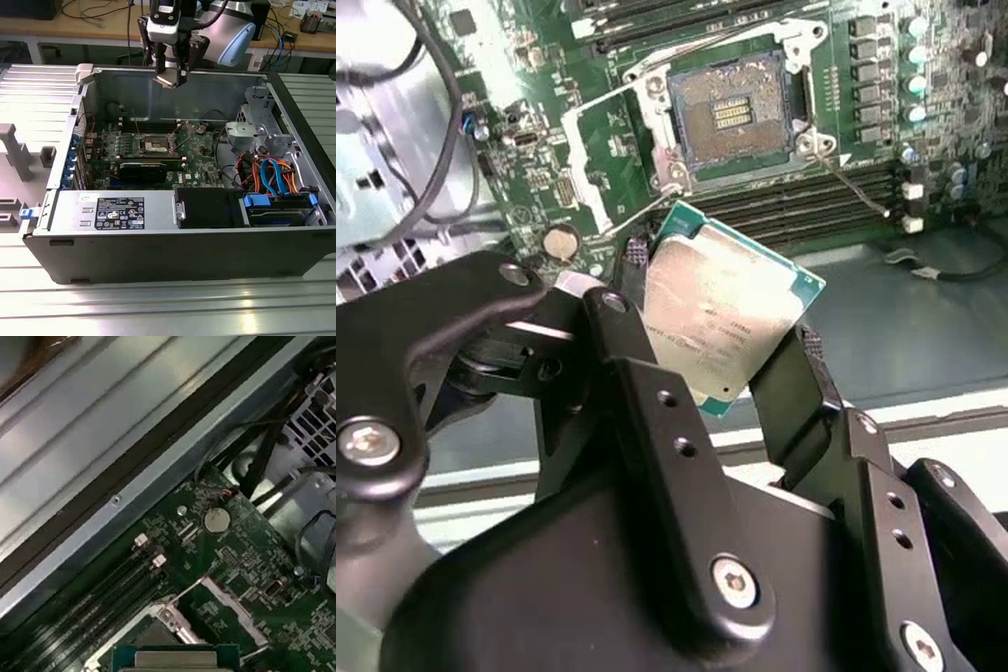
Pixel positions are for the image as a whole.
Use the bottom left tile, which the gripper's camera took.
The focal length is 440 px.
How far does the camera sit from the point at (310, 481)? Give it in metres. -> Around 0.364 m.
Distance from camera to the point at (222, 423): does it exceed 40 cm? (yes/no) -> no
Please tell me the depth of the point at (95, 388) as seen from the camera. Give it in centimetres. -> About 38.9 cm from the camera.
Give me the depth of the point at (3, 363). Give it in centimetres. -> 35.8 cm or so.
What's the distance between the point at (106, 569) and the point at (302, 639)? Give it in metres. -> That's roughly 0.158 m.
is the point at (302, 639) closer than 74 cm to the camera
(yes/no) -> yes
